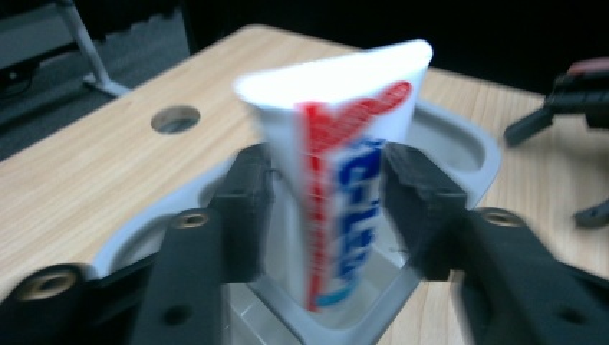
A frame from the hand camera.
Using depth, how far is pixel x=66, y=306 from pixel x=121, y=170 (cm)? Just the number. -> 25.1
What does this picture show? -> A gripper with dark fingers holds a white tube with red and blue markings over a grey plastic tray on a pale wooden table.
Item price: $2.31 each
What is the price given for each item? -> $2.31 each
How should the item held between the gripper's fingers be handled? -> Grip it gently, since squeezing a soft tube too hard could push out its contents.
What is the range offset of pixel x=63, y=107 behind the grey plastic organizer at x=460, y=135 (cm)? Just the number. -> 127.6
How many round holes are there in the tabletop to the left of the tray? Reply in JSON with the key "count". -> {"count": 1}
dist pixel x=3, y=115 to the grey plastic organizer at x=460, y=135 (cm)? Just the number. -> 186.5
